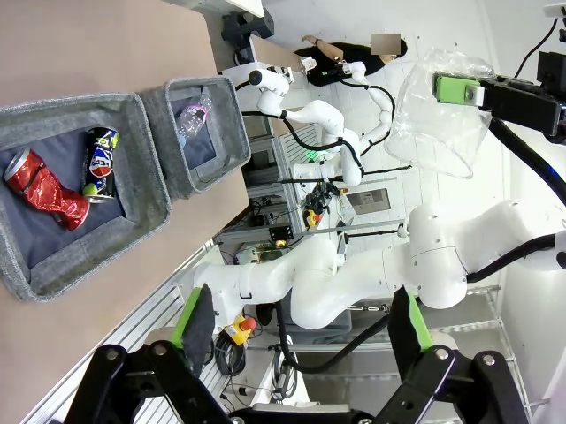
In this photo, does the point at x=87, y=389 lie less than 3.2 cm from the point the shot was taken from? No.
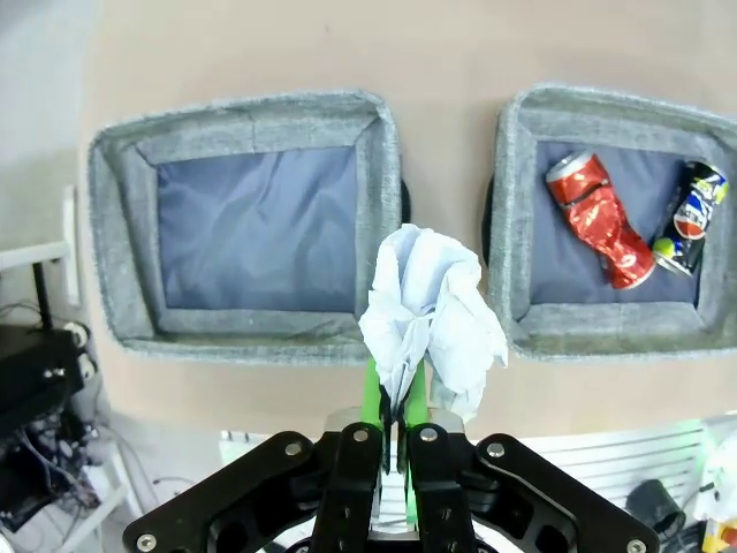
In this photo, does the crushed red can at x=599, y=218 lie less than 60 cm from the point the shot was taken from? Yes.
